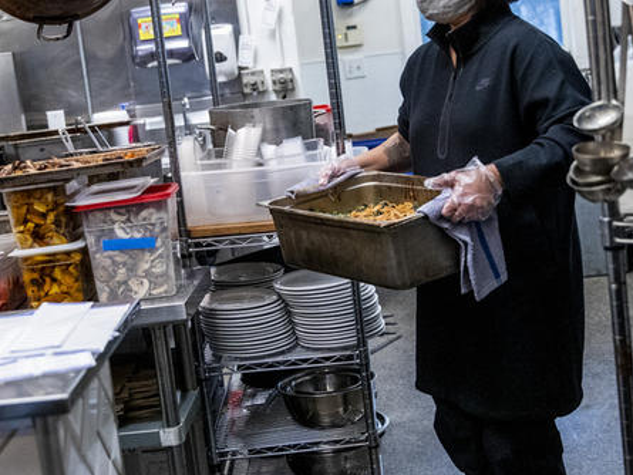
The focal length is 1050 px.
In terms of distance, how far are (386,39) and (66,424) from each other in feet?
17.1

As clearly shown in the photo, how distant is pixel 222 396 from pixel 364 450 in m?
0.50

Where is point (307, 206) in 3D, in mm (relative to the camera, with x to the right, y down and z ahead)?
(-21, -73, 2490)

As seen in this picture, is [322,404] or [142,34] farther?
[142,34]

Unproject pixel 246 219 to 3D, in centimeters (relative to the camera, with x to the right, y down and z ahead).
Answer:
(-19, -5, 290)

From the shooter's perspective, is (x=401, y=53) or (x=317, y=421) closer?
(x=317, y=421)

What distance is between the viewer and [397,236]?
6.93 ft

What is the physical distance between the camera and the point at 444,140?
2.49 metres

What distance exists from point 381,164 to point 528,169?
0.61 metres

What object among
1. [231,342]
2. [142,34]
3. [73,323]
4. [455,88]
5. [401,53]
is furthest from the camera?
[401,53]

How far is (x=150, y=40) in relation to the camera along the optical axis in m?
4.96

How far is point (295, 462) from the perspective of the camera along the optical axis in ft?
10.5

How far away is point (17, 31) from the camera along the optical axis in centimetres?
545

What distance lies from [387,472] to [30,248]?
1.60 metres

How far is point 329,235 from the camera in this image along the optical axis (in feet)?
7.43

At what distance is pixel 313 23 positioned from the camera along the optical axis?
6.45 metres

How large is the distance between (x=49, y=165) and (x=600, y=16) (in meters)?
1.41

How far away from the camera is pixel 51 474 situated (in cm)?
140

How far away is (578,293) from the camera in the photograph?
249 centimetres

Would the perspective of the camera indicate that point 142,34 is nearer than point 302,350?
No

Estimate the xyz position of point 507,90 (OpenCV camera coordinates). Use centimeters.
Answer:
(43, -33, 237)

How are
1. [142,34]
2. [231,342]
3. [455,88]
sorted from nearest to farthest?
[455,88] → [231,342] → [142,34]

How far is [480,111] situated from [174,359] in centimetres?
111
